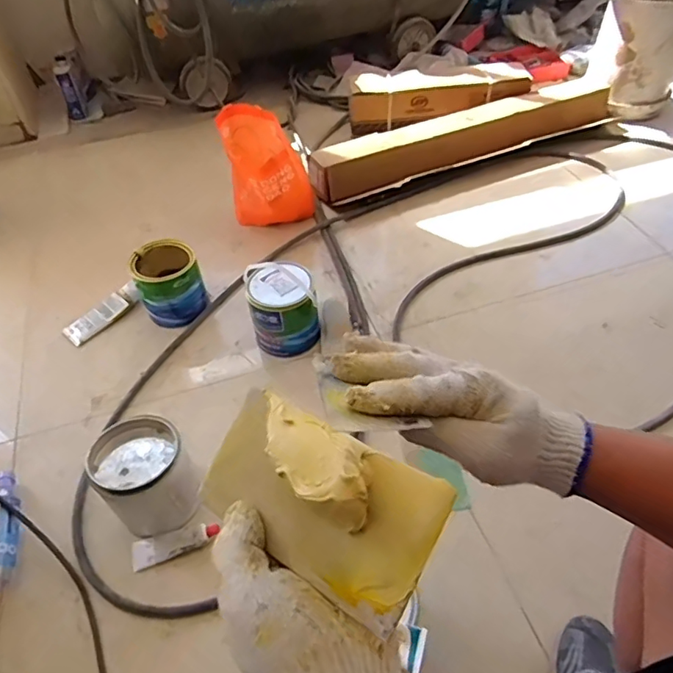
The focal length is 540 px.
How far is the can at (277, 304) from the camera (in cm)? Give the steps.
Edges: (284, 261), (284, 358)
Actual size ≈ 21.6 cm
Size in the image = 358 - 261 = 97 px
Depth = focal length * actual size / size in the image = 540 * 21.6 / 97 = 120.2 cm
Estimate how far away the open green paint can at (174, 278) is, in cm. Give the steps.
Edges: (153, 241), (186, 325)
Actual size ≈ 21.9 cm
Size in the image = sqrt((186 - 153)^2 + (325 - 241)^2) = 90 px
Depth = focal length * actual size / size in the image = 540 * 21.9 / 90 = 131.4 cm
